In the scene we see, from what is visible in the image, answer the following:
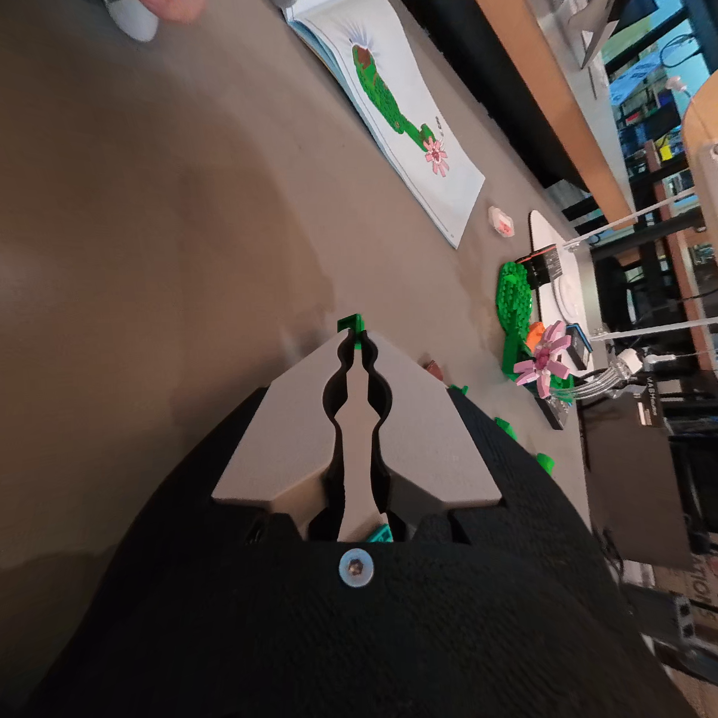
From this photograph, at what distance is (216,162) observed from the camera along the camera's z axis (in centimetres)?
14.9

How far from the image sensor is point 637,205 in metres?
1.548

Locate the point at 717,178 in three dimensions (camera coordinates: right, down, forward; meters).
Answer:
(0.339, -0.171, 0.285)

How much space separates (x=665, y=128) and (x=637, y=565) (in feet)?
16.761

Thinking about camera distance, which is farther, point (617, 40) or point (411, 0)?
point (617, 40)

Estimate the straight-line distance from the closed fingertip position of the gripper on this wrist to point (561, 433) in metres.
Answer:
0.321

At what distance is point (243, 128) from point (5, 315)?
13.8cm

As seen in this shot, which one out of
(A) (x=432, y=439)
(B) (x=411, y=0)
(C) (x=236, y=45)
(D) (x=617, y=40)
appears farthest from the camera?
(D) (x=617, y=40)

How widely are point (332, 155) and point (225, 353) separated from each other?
153 mm

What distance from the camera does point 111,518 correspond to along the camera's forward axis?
10.3cm

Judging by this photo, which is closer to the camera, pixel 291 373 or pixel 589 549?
pixel 589 549

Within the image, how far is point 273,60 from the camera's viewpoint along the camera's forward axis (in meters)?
0.183

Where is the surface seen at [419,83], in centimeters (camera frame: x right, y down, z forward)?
(5.7, -25.9, 28.3)

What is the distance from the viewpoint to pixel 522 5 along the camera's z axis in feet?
0.959

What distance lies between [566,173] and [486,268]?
1.086 ft

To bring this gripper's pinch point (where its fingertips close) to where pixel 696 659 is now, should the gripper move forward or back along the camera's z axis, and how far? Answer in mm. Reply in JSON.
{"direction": "forward", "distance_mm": 176}

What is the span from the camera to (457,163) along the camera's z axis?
306mm

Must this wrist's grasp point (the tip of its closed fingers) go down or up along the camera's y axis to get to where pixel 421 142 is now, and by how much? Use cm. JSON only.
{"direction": "up", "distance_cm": 18.0}

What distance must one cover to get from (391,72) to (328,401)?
297mm

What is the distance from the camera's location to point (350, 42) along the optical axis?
0.214 m

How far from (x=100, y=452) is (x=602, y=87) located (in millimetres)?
926

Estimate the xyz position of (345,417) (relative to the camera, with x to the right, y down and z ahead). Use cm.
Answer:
(-0.7, 3.3, 16.9)

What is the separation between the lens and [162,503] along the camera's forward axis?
6.4 centimetres

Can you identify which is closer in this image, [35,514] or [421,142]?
[35,514]

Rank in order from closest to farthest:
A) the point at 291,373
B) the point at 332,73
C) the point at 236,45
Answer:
the point at 291,373, the point at 236,45, the point at 332,73

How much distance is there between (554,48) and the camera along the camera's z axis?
335 mm

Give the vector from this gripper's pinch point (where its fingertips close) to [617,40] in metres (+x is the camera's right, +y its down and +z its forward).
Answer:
(2.757, -3.372, 3.053)
